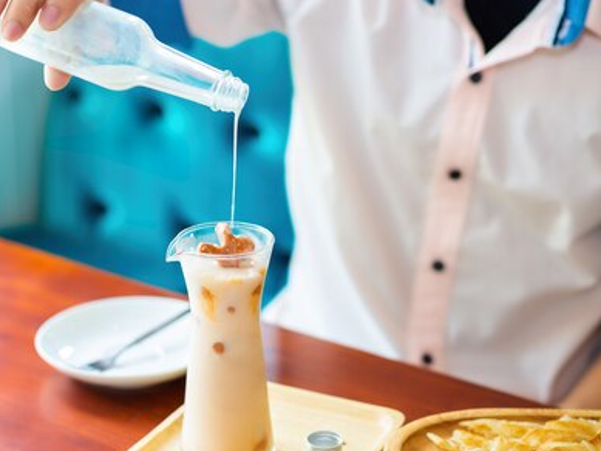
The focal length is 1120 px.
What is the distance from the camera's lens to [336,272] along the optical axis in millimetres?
1666

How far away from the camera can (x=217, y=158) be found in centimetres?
209

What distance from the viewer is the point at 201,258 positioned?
0.95 m

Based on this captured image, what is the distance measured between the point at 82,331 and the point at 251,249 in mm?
343

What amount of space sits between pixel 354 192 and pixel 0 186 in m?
1.08

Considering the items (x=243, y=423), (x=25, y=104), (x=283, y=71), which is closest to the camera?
(x=243, y=423)

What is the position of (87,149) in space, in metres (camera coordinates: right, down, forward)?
(-0.43, -0.16, 2.27)

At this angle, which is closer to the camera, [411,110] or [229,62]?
[411,110]

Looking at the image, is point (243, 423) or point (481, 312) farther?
point (481, 312)

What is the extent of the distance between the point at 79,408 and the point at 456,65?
706mm

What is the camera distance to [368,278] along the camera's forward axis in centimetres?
164

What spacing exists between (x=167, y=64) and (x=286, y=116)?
0.97 metres

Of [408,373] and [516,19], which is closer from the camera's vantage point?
[408,373]

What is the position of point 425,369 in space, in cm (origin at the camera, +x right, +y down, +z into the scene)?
(13, 15, 120)

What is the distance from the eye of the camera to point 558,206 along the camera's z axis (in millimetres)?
1511

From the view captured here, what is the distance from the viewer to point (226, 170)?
209cm

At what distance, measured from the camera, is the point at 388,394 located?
1.15m

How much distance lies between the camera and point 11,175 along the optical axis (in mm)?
2434

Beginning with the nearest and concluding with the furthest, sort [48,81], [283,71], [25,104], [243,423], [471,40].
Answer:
[243,423] → [48,81] → [471,40] → [283,71] → [25,104]

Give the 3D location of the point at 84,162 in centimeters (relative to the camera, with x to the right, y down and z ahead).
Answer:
(-44, -13, 228)

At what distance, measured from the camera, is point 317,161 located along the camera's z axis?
164cm

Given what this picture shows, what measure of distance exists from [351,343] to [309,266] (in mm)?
132

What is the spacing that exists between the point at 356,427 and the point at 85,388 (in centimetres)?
28
